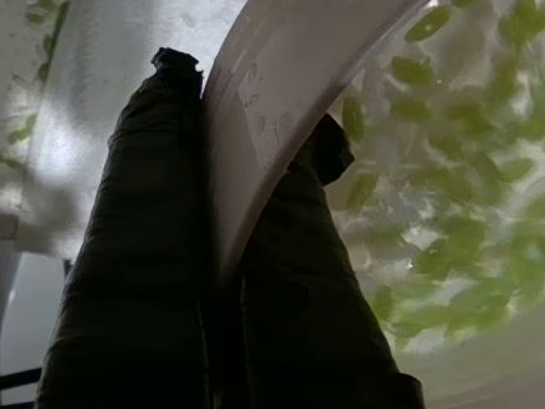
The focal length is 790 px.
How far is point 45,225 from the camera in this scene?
382mm

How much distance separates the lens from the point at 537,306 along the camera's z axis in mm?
204

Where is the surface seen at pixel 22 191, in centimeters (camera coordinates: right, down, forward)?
(-12.2, -0.6, 37.1)

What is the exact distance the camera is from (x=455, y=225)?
0.190 metres

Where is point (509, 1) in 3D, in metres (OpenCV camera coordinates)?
(0.047, -0.041, 0.167)

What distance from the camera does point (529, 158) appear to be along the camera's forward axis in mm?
186

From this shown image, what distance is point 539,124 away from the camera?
0.183 metres

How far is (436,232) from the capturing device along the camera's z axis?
19.0 cm

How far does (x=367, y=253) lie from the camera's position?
0.608 ft

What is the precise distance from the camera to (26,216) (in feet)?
1.241

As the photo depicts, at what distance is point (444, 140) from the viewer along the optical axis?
0.181 m

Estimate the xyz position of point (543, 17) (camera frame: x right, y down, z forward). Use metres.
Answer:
(0.054, -0.039, 0.171)
